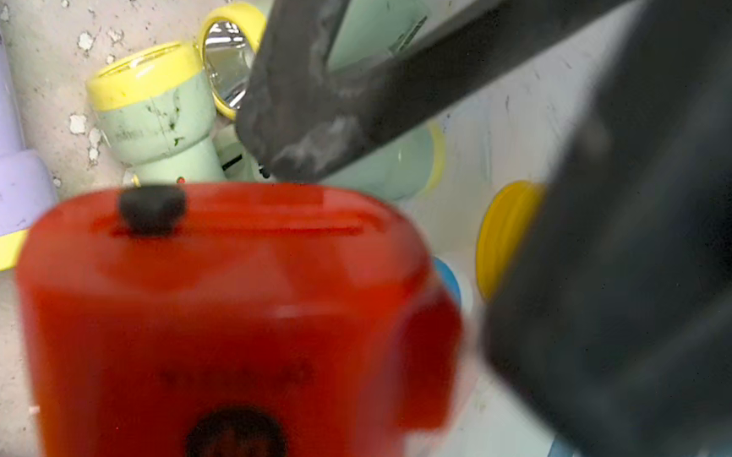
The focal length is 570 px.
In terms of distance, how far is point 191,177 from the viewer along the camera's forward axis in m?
0.220

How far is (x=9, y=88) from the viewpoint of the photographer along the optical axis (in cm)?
16.9

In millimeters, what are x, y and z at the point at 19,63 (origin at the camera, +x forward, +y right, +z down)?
(197, -134, -61)

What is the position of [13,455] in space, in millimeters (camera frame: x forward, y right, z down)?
(209, -147, 91)

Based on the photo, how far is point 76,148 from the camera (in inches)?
8.59

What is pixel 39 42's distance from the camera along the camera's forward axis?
0.664ft

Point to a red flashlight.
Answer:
(226,427)

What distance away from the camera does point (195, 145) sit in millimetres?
220

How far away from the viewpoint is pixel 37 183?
0.175 meters

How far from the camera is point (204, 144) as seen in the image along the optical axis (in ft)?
0.735

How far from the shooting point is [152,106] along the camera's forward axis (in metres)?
0.199
